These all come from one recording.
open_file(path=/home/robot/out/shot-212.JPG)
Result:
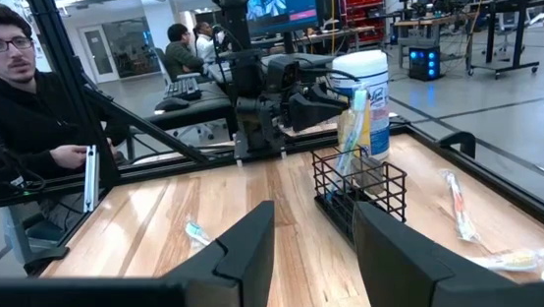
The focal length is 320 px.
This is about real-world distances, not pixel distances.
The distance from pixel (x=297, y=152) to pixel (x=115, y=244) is 42.8 cm.
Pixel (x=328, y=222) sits 49.2 cm from the camera.
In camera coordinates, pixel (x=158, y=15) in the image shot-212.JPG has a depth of 456.8 cm.
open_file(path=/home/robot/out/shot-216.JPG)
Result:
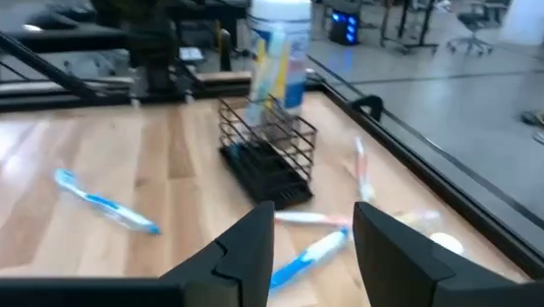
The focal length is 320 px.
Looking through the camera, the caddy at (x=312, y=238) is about 35.9 cm away.
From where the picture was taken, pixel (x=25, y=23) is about 90.8 cm away.
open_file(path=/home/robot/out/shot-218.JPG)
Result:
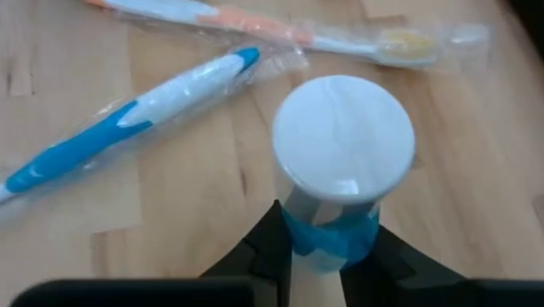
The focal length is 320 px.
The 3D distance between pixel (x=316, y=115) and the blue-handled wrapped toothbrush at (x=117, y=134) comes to 10.6 cm.
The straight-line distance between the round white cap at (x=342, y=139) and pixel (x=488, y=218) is 12.8 cm.
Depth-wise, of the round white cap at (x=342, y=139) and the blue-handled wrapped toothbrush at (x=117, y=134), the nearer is the round white cap.
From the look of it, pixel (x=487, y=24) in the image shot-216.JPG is 468.5 cm from the camera.
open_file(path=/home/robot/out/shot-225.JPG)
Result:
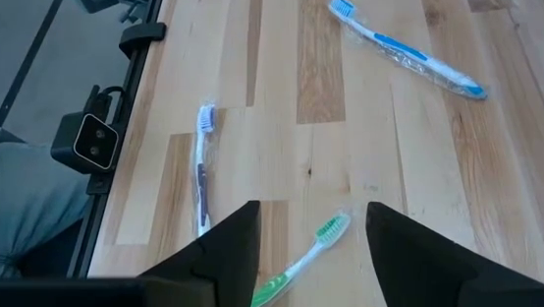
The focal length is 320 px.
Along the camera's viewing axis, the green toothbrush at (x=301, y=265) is 24.0 cm out.
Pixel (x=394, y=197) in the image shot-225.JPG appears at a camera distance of 24.9 cm.
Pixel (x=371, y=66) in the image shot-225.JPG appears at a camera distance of 31.1 cm.
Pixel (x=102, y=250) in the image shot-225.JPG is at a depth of 29.0 cm.
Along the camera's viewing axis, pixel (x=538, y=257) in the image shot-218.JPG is 13.6 cm out.
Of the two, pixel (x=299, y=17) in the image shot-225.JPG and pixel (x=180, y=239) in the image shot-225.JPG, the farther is pixel (x=299, y=17) in the image shot-225.JPG.
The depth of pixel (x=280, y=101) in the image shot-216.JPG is 61.8 cm.
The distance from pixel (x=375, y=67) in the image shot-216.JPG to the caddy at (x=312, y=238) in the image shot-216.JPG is 402.4 cm.
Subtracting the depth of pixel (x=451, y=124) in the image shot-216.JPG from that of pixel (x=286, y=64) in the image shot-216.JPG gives -207.9 cm.
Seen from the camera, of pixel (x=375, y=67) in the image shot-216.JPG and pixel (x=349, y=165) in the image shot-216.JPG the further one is pixel (x=375, y=67) in the image shot-216.JPG.
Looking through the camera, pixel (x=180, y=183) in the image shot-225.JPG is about 30.2 cm away.
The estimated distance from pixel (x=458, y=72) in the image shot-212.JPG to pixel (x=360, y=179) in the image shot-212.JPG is 528.6 cm.
